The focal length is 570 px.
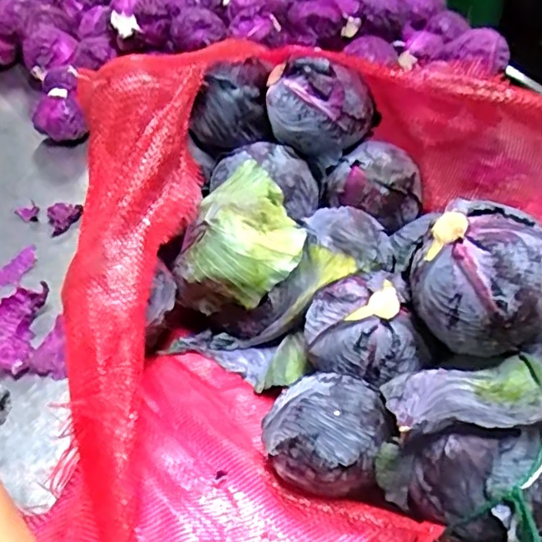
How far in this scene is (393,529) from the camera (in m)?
0.496

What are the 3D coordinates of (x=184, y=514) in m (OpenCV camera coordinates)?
(-0.079, 0.221, 0.518)

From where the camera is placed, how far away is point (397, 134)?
2.562 ft

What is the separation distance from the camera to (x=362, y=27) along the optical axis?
1.110 m

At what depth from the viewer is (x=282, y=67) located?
741 millimetres

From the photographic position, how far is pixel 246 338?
0.681m

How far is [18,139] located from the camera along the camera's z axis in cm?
106.4

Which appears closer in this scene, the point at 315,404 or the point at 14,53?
the point at 315,404

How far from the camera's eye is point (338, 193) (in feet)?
2.468

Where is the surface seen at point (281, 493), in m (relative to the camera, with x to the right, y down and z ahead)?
(0.010, 0.211, 0.540)

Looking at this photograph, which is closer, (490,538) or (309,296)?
(490,538)

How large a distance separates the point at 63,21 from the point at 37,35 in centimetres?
14.4

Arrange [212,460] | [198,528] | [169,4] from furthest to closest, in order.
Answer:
1. [169,4]
2. [212,460]
3. [198,528]

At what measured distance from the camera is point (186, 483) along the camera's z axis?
554mm

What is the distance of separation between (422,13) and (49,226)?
35.91 inches

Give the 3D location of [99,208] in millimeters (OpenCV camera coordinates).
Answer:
(-197, -71, 652)

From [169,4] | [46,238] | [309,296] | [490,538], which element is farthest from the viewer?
[169,4]

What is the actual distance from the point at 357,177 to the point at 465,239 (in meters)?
0.265

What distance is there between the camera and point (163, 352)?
2.225 feet

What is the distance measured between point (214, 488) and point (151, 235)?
0.277 meters

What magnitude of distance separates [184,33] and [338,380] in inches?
33.35

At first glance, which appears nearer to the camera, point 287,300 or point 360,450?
point 360,450

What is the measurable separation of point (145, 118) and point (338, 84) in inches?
9.46
